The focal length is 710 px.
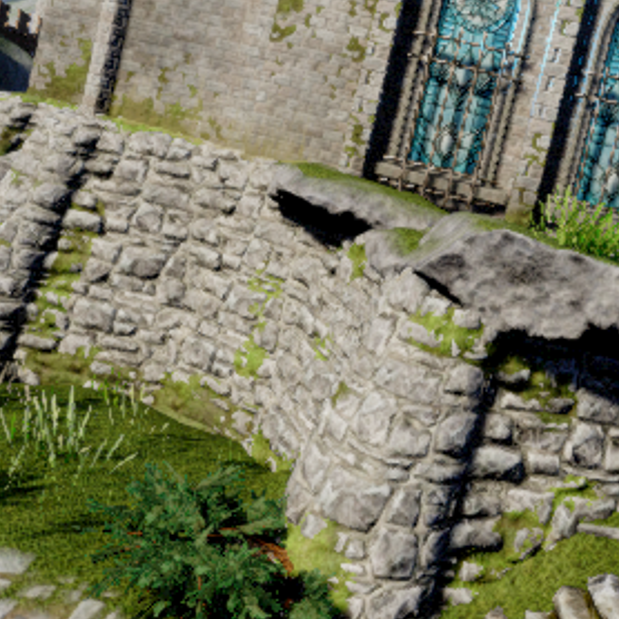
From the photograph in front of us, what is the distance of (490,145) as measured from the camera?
469 inches

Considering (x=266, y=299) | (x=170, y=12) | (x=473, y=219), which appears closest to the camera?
(x=473, y=219)

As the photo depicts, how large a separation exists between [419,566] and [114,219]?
8.16 m

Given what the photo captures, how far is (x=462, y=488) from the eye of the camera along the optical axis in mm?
7516

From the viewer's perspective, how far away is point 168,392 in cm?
1238

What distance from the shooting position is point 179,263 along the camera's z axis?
41.5 ft

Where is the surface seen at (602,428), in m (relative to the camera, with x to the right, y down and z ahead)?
(3.30, 1.33, 7.76)

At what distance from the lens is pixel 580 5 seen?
10796mm

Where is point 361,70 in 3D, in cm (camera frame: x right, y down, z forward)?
(91, -409, 1175)

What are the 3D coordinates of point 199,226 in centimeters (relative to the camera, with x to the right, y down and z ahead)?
(-180, -149, 1263)

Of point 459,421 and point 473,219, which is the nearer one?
point 459,421

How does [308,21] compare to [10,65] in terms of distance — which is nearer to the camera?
[308,21]

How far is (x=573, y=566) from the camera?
744 centimetres

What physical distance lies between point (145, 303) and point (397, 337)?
21.1 ft

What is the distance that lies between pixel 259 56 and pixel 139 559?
28.5 feet

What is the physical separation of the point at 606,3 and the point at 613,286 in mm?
7086

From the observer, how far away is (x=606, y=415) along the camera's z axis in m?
7.70

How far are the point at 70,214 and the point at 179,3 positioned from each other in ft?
13.6

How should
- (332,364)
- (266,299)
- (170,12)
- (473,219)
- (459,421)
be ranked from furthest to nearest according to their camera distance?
(170,12) > (266,299) > (332,364) > (473,219) > (459,421)

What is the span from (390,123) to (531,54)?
2732 millimetres

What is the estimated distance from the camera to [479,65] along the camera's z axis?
11.5 metres

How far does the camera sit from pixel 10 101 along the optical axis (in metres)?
16.2
